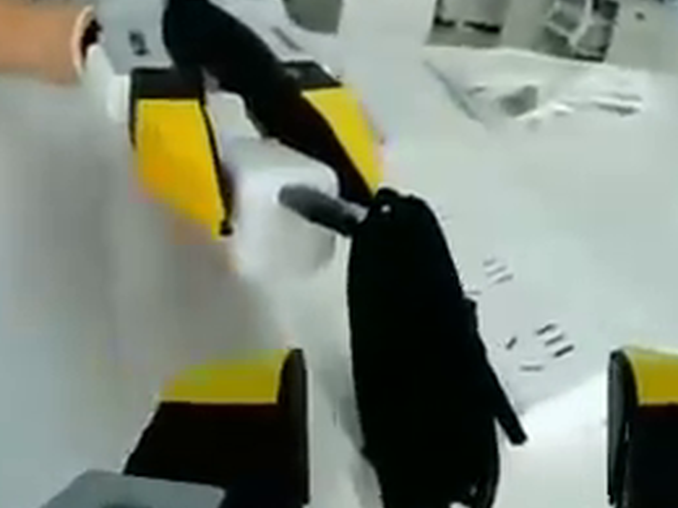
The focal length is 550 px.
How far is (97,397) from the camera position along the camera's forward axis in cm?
18.1

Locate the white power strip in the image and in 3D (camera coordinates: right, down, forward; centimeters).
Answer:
(541, 342), at (8.0, 3.9, 21.5)

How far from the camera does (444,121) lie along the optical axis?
45.0 cm

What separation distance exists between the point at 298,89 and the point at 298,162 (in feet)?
0.126

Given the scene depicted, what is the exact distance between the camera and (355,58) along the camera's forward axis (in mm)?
579

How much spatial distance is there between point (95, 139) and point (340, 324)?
0.218m

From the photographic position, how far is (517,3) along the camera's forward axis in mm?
3514

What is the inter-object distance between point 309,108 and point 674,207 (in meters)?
0.312

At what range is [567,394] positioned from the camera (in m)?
0.191

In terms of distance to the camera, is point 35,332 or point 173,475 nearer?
point 173,475

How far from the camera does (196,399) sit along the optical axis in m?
0.095

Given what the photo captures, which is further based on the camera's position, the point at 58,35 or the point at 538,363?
the point at 58,35

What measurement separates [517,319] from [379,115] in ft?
0.859

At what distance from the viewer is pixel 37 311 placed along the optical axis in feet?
0.681

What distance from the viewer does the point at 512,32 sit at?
3598 millimetres

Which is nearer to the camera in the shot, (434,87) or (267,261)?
(267,261)

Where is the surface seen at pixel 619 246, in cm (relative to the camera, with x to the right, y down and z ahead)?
(16.7, 0.1, 30.4)

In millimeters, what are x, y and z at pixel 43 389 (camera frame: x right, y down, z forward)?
(-108, 55, 177)
